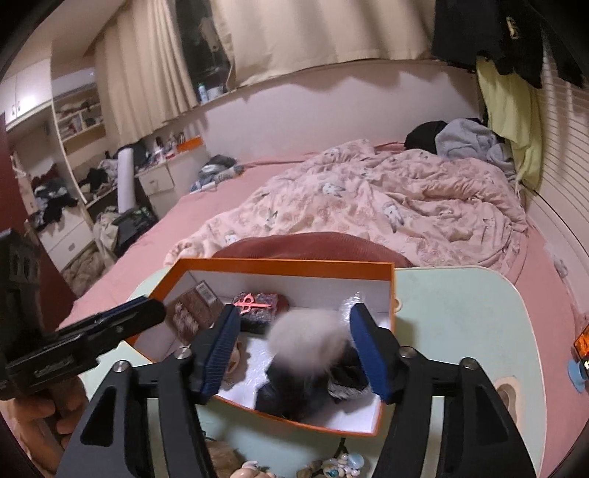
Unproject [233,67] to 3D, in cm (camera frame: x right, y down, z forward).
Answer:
(-39.3, -117.7, 107.0)

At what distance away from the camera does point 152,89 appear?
3.775 feet

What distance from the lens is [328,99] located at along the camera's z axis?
3.541ft

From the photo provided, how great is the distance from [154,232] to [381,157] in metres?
1.215

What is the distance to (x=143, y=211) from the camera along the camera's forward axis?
148.2 cm

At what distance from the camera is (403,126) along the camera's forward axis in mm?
1030

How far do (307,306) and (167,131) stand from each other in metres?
1.987

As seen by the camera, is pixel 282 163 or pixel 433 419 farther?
pixel 282 163

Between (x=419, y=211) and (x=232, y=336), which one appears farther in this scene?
(x=419, y=211)

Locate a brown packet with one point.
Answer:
(191,309)

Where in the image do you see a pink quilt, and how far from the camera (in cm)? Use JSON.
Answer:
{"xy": [368, 205], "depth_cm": 55.6}

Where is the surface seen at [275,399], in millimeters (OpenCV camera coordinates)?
(-12, 94, 121)

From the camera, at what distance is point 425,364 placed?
64 mm

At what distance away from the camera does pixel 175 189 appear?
1324 millimetres

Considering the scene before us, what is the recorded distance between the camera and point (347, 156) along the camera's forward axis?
102.4 cm

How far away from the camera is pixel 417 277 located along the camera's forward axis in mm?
228

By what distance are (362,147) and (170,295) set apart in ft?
3.587

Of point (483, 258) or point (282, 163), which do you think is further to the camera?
point (282, 163)

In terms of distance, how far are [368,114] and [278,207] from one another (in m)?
0.871
